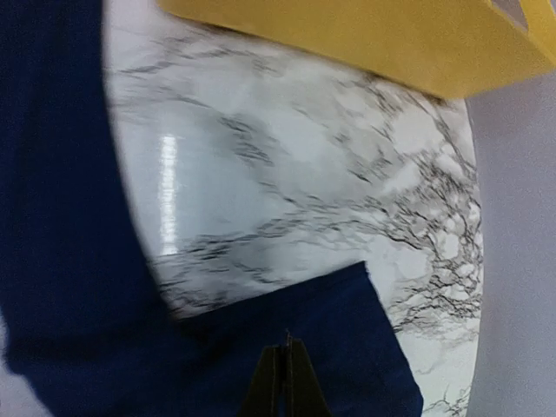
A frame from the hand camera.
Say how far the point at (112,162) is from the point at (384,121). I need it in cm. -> 18.8
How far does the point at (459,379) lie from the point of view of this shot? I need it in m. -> 0.213
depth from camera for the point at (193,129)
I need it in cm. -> 17.2
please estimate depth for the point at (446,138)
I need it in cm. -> 22.2
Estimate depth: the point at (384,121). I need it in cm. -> 20.6
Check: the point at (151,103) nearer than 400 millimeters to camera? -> Yes
